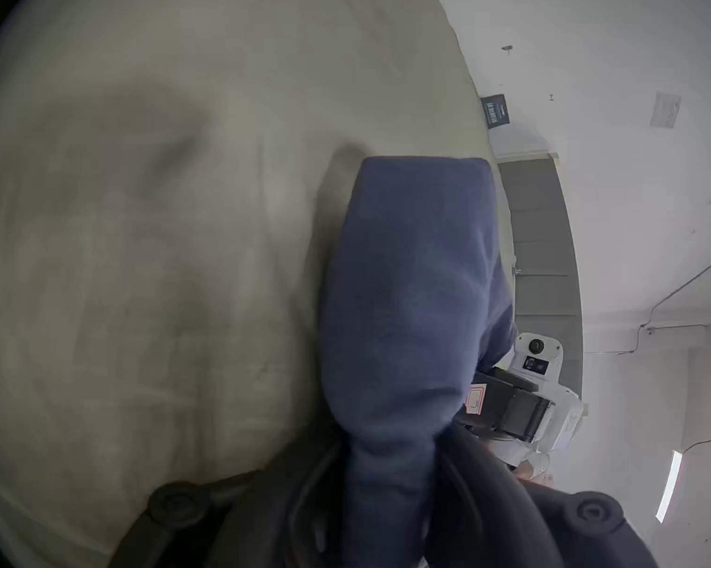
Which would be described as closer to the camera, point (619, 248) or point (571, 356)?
point (571, 356)

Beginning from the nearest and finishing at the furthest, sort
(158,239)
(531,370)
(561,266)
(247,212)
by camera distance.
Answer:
(158,239), (247,212), (531,370), (561,266)

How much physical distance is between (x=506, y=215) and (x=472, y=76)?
1.999 feet

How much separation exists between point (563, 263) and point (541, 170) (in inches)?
19.66

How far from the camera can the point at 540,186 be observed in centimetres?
94.7

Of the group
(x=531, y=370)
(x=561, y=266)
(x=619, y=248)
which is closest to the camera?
(x=531, y=370)

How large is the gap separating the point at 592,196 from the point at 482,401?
184.5cm

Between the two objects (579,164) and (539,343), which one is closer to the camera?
(539,343)

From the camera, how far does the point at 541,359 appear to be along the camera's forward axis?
0.174 meters

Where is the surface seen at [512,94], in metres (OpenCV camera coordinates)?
(0.631, -0.824, 0.800)

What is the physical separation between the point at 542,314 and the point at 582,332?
0.562ft

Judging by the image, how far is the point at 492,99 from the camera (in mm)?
854

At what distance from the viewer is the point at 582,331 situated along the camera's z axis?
69.2 centimetres

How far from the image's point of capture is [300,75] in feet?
0.246

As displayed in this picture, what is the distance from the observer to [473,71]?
2.489 feet

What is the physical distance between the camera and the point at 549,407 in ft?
0.419

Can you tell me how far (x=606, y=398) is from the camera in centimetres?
281.1

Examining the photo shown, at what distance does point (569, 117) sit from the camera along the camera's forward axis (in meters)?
0.773

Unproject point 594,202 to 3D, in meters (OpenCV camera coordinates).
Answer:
(1.532, -0.562, 1.195)

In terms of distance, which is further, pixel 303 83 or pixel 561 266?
pixel 561 266

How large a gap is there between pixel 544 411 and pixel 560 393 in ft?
0.186

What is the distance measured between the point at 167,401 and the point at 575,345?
1050 millimetres

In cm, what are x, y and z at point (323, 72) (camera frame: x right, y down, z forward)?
(-1.6, -8.5, 8.4)
